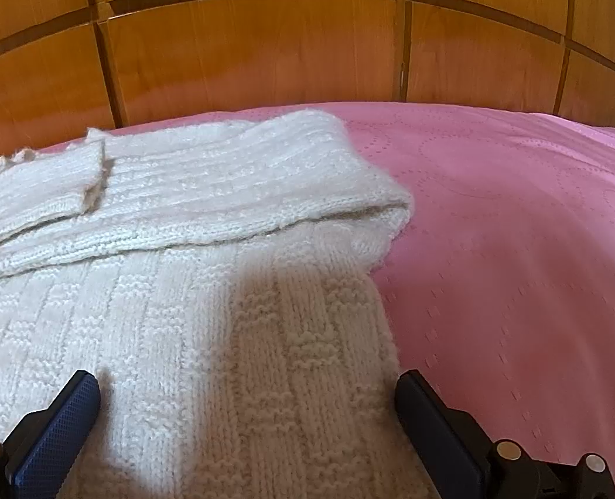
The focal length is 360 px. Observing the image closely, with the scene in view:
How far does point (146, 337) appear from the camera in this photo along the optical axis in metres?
0.11

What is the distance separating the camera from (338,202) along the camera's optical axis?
146 mm

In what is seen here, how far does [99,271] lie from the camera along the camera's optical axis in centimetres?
12.7

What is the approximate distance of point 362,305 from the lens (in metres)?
0.12

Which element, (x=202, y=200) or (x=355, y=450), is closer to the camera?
(x=355, y=450)

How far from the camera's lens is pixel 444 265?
0.15m

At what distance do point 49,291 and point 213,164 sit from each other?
0.11 meters

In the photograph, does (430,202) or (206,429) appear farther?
(430,202)

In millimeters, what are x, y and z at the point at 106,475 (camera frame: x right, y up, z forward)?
(-50, -59, 70)

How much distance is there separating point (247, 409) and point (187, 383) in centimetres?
2.0

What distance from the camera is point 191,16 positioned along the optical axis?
12.69 inches

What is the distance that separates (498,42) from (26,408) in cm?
64.2

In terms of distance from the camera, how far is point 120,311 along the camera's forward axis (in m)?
0.11

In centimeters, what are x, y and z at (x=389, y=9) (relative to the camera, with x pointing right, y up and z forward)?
(11.5, 30.0, 37.6)

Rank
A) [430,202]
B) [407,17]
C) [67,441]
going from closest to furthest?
[67,441] → [430,202] → [407,17]

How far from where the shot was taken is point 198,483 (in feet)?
0.24

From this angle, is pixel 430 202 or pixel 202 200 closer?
pixel 202 200

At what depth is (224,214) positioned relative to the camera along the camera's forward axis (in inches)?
5.71

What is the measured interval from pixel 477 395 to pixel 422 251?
0.07 m

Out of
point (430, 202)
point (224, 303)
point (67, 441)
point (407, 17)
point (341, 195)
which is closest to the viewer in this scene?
point (67, 441)

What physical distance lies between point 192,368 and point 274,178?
0.336ft

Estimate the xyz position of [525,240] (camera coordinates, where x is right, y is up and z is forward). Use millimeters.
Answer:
(123, 7, 177)

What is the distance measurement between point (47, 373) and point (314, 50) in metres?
0.42
